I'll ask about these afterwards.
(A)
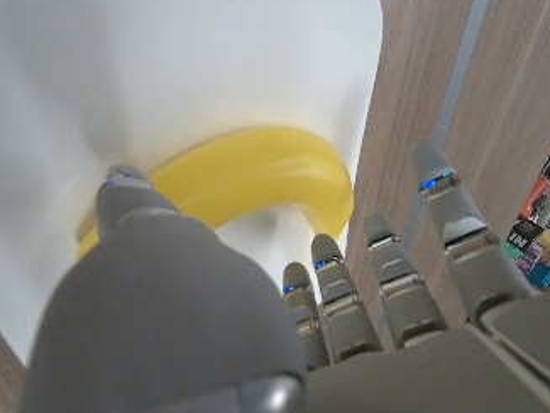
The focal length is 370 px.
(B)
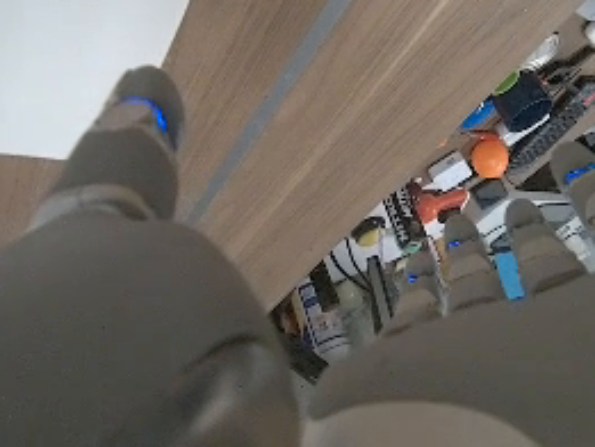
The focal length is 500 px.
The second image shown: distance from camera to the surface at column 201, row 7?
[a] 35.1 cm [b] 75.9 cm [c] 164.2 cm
a
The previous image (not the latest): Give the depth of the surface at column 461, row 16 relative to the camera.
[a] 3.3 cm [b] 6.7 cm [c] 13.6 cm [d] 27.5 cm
d
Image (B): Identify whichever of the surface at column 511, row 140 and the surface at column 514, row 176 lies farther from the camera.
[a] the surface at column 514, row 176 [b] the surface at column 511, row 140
a
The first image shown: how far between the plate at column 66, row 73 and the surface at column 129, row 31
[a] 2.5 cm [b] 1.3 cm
a
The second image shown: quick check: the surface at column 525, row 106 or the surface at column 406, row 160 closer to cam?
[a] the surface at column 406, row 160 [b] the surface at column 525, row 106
a
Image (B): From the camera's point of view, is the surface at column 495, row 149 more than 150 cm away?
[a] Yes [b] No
b
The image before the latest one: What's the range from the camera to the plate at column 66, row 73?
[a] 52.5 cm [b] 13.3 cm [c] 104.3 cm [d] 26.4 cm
b
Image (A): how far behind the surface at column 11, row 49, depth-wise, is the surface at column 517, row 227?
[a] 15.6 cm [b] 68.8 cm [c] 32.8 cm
b
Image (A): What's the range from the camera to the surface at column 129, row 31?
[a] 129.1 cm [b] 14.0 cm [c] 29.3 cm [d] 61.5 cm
b
